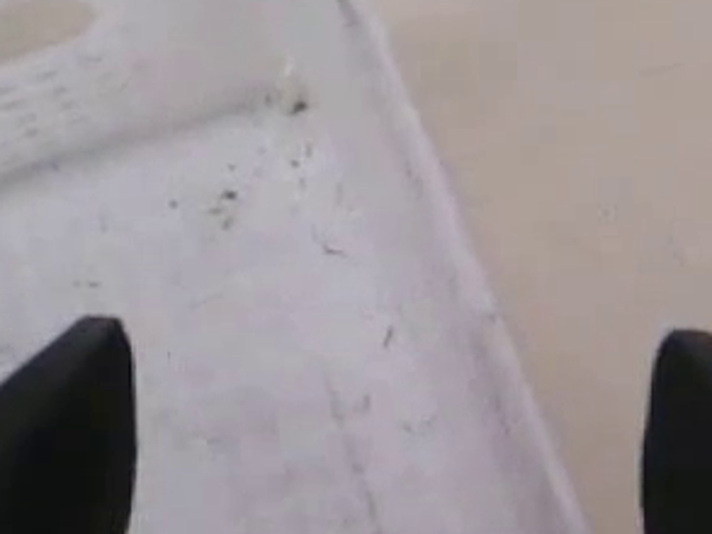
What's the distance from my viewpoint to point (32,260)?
26.4 cm
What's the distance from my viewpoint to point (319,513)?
24.9 cm
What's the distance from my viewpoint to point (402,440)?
25.1 cm
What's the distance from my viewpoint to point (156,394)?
25.6 cm
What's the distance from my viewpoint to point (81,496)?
10.4 cm
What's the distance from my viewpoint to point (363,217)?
26.3 cm
